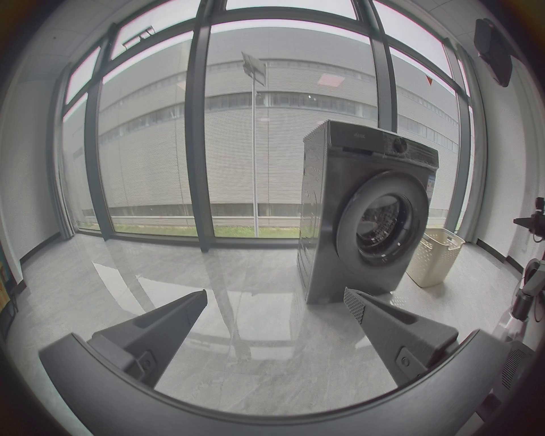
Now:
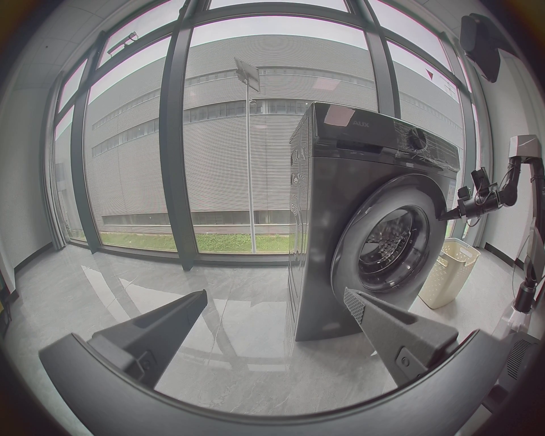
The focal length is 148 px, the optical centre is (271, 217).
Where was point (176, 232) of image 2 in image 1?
[196, 216]
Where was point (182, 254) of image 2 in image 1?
[200, 237]
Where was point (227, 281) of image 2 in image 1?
[243, 260]
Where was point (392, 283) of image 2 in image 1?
[384, 257]
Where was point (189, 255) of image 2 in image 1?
[206, 239]
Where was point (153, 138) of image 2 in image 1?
[175, 130]
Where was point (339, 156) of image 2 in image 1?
[343, 157]
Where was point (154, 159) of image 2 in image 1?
[175, 150]
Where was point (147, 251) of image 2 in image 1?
[163, 236]
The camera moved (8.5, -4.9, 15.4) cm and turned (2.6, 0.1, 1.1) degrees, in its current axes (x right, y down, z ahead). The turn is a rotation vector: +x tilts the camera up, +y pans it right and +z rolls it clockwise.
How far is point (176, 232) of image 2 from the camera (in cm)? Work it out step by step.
Same point in image 1: (196, 216)
Lens distortion: too large to triangulate
Depth ~ 90.3 cm
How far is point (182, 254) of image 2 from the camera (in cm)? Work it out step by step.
Same point in image 1: (200, 237)
Lens distortion: too large to triangulate
Depth ~ 96.0 cm
